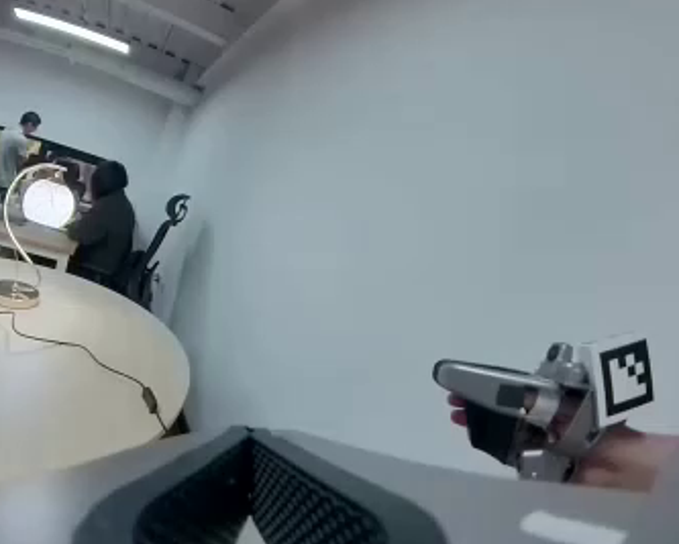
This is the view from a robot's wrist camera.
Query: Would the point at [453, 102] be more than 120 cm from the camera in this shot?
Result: no
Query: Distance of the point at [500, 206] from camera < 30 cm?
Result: no
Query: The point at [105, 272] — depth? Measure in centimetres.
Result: 137.5
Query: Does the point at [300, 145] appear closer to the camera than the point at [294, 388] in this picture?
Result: no
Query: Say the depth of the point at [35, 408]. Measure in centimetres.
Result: 32.1
